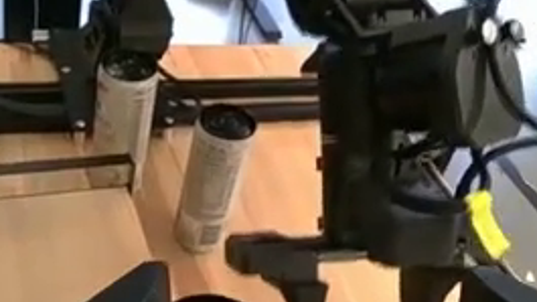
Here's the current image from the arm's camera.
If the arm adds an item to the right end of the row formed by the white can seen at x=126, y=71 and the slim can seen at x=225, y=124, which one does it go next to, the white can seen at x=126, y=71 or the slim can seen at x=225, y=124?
The slim can

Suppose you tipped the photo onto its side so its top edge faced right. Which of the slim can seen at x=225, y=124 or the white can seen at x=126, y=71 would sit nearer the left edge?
The slim can

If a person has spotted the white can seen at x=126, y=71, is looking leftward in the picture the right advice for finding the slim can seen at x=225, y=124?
No

